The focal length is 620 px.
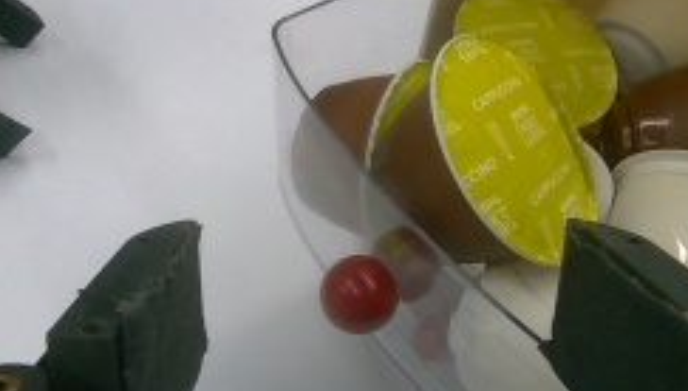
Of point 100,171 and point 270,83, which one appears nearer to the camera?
point 100,171

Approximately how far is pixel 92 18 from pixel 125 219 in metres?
0.162

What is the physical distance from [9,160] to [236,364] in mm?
155

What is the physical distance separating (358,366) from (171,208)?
11.7 cm

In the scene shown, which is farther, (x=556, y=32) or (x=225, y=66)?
(x=225, y=66)

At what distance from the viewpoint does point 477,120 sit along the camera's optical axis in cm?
16.7

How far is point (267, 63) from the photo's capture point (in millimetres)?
380

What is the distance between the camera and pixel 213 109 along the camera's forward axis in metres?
0.345

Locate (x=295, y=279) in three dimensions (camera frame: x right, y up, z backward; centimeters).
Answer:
(-2.2, -3.9, -28.2)

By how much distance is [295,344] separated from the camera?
0.856ft

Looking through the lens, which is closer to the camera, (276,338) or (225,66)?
(276,338)

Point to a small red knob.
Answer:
(358, 293)

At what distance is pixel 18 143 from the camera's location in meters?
0.290

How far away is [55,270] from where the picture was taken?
261 millimetres

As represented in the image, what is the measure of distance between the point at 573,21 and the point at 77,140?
0.239 metres

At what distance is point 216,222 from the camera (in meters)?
0.295

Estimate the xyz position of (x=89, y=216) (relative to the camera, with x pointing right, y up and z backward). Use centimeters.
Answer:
(-11.9, -1.0, -28.3)

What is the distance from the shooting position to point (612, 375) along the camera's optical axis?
3.25 inches
